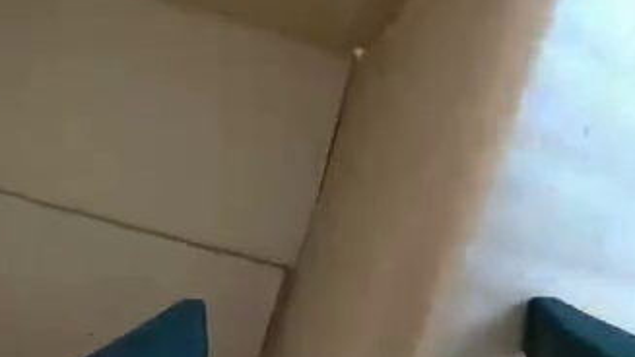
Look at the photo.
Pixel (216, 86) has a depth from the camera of 278 mm.
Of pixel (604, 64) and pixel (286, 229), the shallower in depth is pixel (604, 64).
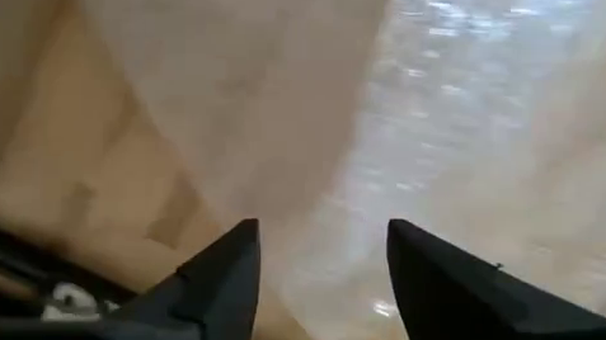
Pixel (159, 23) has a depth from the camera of 237 mm.
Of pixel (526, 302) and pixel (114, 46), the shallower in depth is pixel (526, 302).
